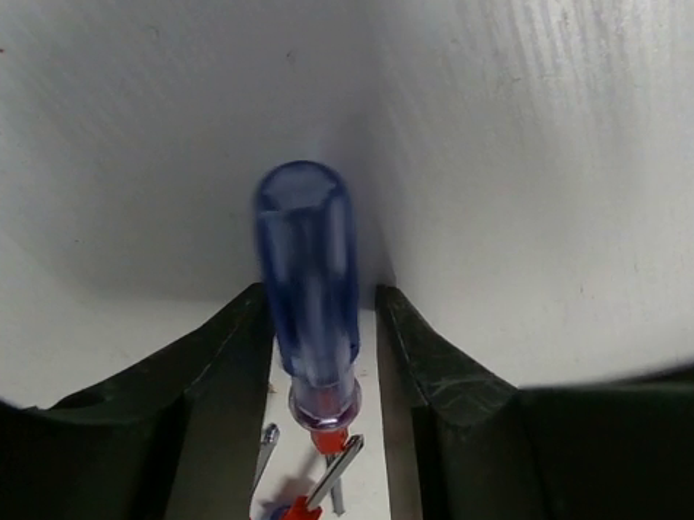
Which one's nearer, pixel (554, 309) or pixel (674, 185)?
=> Pixel (674, 185).
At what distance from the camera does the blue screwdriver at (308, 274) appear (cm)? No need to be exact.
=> 13 cm.
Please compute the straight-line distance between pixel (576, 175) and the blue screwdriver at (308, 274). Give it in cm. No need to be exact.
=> 6 cm.
